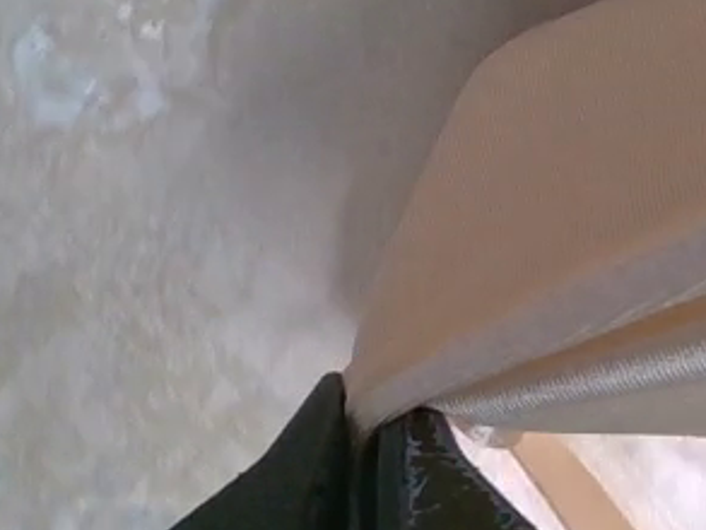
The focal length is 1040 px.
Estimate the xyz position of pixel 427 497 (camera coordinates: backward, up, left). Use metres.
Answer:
(-0.097, -0.021, -0.007)

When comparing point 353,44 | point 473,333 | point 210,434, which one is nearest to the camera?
point 473,333

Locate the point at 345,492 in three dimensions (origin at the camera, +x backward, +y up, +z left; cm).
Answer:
(-10.4, -2.2, 0.1)

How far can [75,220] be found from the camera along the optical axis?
18.2 cm

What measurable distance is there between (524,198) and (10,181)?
0.093 m

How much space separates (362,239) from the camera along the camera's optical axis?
184 mm

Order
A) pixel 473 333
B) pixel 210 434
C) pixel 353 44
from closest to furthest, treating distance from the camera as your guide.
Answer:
1. pixel 473 333
2. pixel 353 44
3. pixel 210 434

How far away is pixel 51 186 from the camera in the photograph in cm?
17.8

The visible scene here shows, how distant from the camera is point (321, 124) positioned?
6.72 inches

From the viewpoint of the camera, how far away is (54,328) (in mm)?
195

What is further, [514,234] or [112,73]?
[112,73]

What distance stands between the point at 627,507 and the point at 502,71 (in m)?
0.116

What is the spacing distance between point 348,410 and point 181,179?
0.217 ft

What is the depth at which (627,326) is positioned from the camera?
118mm

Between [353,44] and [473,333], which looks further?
[353,44]

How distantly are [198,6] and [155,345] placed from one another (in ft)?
0.224

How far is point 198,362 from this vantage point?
200mm

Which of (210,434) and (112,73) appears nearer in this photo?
(112,73)

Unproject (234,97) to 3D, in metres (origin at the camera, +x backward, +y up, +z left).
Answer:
(-0.168, 0.027, 0.019)

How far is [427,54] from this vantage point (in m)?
0.163

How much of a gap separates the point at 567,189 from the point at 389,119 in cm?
5.4

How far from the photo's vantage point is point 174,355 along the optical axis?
19.9 cm

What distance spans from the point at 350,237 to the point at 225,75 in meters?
0.037
